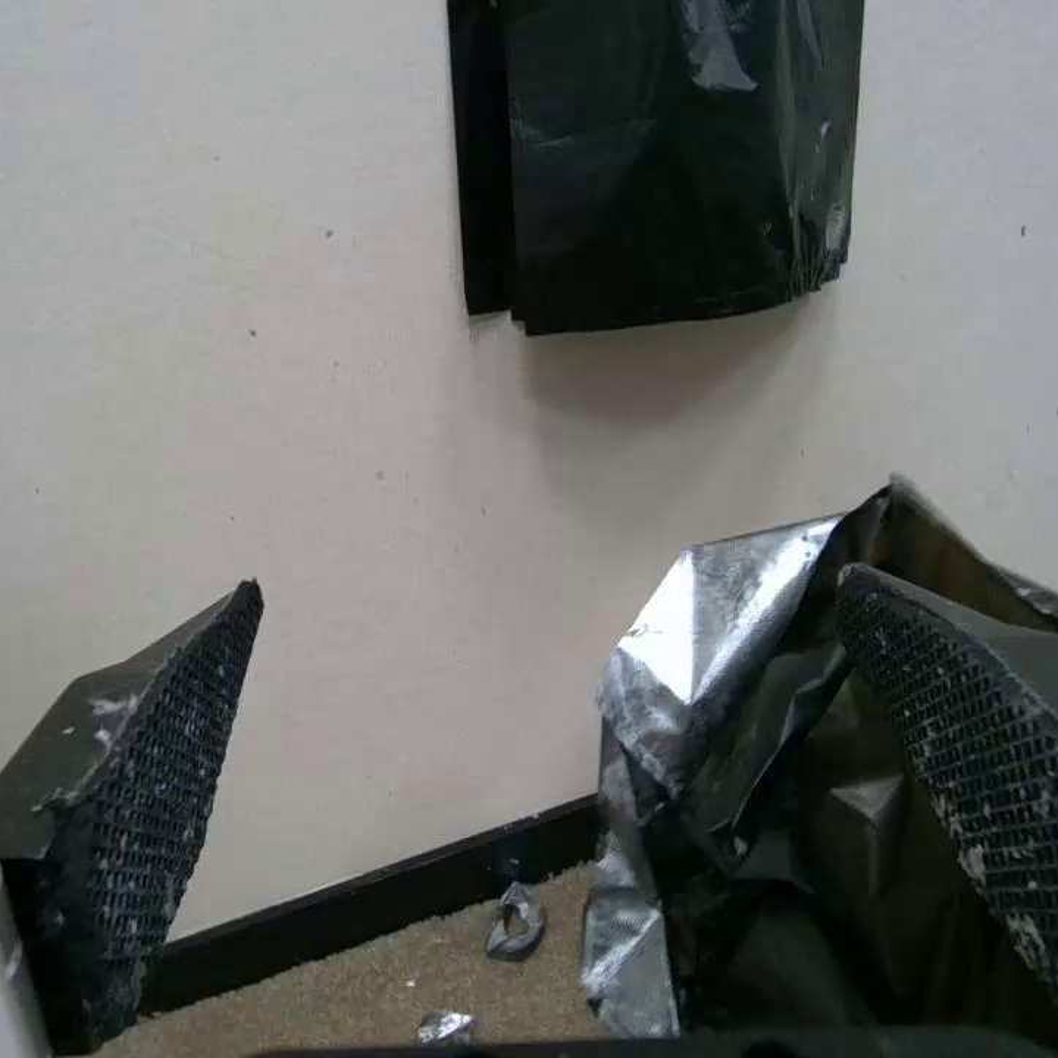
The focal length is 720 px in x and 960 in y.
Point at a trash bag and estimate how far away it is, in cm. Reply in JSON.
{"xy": [656, 149], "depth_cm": 45.0}
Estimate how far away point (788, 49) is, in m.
0.451
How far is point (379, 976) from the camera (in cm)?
63.1
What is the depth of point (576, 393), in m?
0.569
